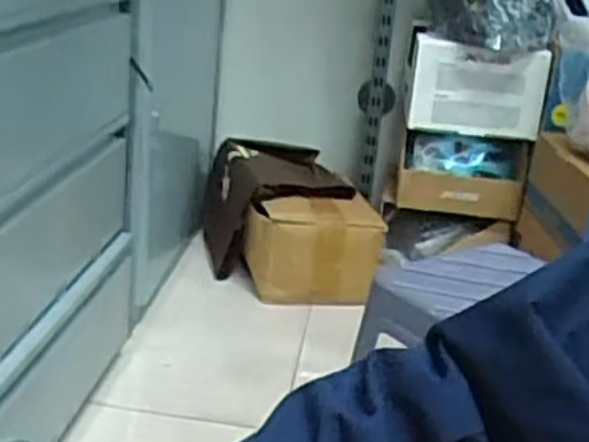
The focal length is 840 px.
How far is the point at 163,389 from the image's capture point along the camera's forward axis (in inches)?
46.62

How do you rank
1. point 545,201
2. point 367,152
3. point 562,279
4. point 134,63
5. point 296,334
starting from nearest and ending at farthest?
point 562,279
point 134,63
point 545,201
point 296,334
point 367,152

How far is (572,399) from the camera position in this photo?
307 mm

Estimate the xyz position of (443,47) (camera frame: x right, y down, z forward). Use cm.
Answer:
(24.4, -28.3, 136.0)

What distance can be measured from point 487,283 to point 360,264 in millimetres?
466

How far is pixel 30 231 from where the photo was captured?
1152 mm

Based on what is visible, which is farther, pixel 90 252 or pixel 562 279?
pixel 90 252

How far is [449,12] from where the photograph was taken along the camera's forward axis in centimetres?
133.4

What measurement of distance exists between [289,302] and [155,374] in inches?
13.45

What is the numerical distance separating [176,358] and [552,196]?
0.620 m

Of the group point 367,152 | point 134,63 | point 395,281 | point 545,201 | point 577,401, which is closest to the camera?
point 577,401

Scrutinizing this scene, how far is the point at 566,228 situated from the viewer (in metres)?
1.279

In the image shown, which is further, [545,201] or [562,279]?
[545,201]

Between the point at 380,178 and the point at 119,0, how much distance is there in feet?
2.081

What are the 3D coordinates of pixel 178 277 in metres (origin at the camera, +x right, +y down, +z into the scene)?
(-0.205, 0.101, 1.490)

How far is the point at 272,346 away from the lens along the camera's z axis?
4.476ft

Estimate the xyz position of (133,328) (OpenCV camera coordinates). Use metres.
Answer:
(-0.248, 0.166, 1.298)

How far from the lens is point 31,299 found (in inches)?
49.73

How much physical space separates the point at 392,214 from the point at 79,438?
2.212 feet

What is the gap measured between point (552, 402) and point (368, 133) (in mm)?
1308

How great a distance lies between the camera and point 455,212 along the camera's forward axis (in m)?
1.493

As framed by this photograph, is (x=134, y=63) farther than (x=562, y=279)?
Yes

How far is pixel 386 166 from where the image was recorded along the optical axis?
1.477 m
